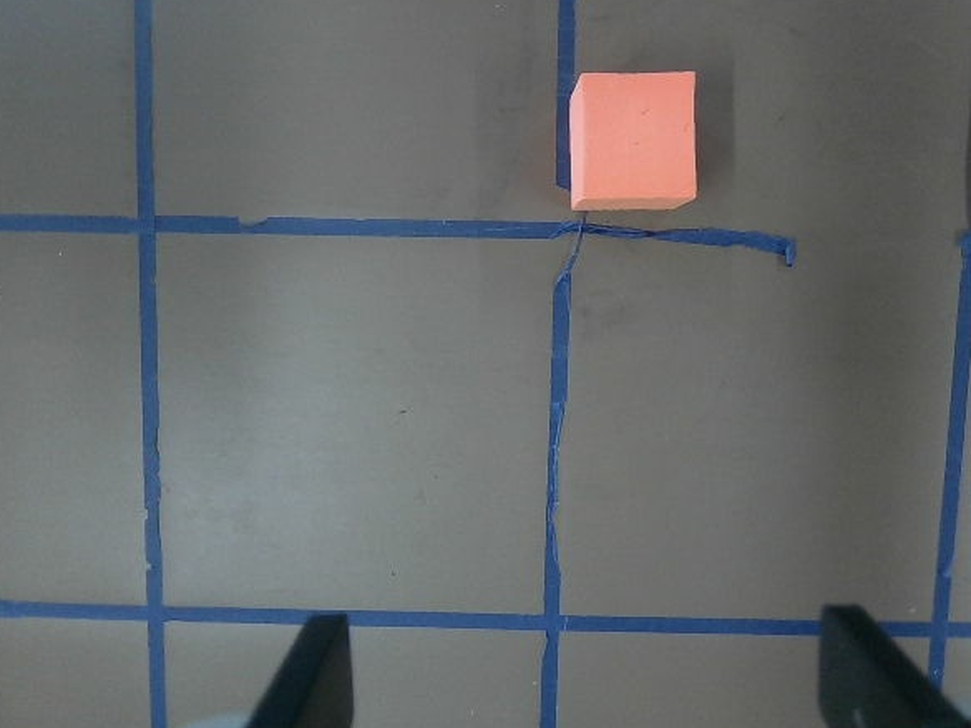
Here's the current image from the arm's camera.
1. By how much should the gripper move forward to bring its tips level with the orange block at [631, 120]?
roughly 9.5 inches
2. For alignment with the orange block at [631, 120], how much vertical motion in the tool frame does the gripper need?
up: 5.9 inches
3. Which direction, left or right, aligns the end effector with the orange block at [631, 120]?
right
